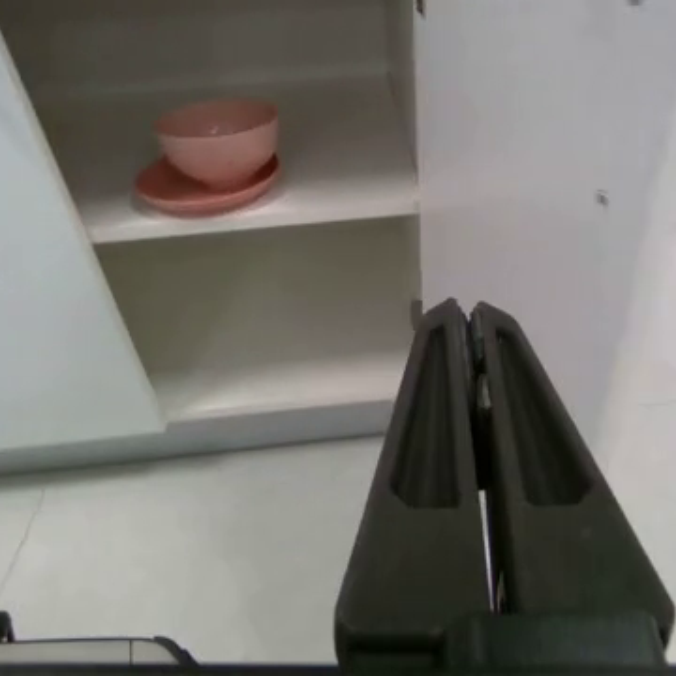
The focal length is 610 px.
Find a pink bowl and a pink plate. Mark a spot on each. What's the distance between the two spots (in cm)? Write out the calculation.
Pink bowl: pixel (196, 139), depth ≈ 67.2 cm
Pink plate: pixel (171, 190), depth ≈ 72.2 cm
Gap across the image ≈ 6.5 cm
Depth gap = 72.2 − 67.2 = 5.0 cm
Distance = √(gap across the image² + depth gap²) = √(6.5² + 5.0²) = 8.2 cm
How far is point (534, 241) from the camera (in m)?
0.437
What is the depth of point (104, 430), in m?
0.843
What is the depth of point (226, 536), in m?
0.844
